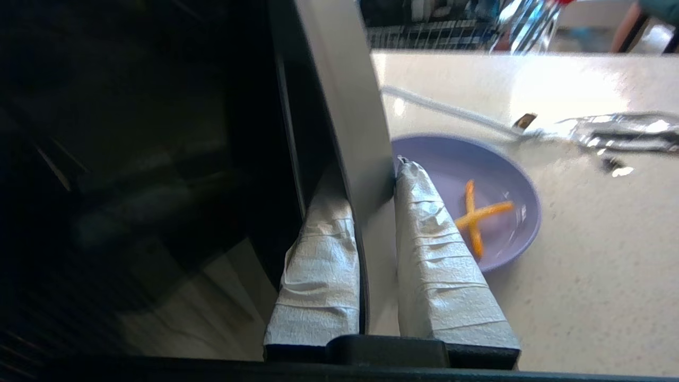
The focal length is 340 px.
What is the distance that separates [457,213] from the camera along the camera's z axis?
355 millimetres
